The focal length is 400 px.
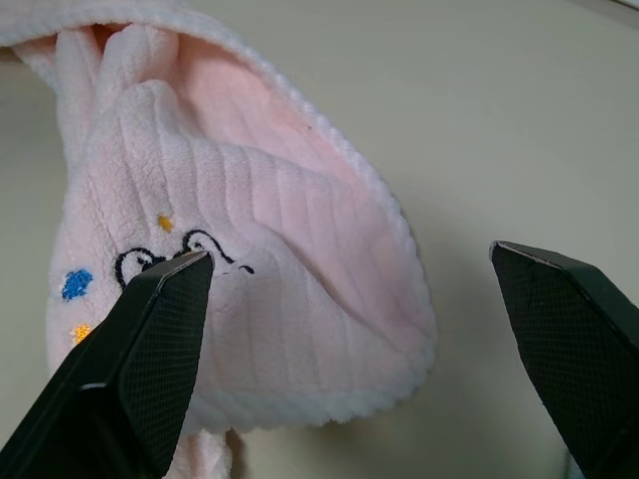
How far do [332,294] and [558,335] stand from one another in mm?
88

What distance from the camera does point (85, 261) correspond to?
4.79 inches

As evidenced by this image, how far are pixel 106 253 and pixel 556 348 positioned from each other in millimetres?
123

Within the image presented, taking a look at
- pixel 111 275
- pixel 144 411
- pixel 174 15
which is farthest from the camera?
pixel 174 15

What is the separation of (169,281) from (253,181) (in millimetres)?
93

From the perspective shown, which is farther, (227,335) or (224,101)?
(224,101)

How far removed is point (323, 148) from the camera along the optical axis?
7.77 inches

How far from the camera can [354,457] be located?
0.12 meters

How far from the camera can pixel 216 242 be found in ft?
0.46

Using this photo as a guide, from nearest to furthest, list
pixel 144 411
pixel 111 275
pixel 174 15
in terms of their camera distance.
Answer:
1. pixel 144 411
2. pixel 111 275
3. pixel 174 15

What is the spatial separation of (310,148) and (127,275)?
109 millimetres

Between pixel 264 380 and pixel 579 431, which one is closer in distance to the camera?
pixel 579 431

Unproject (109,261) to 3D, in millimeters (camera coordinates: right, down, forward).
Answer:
(-66, 7, 123)

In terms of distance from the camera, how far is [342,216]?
173mm

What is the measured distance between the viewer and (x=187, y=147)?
15.0cm

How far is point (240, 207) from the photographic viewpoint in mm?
154

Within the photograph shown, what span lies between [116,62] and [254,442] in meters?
0.17

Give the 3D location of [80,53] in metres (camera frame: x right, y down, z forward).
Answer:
(-0.118, -0.091, 0.192)

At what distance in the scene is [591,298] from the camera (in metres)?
0.07

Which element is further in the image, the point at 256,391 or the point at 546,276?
the point at 256,391

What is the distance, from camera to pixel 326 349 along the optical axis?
13.8cm

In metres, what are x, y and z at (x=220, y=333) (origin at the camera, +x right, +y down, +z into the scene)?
(-0.030, 0.029, 0.122)

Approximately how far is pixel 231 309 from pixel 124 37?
143mm
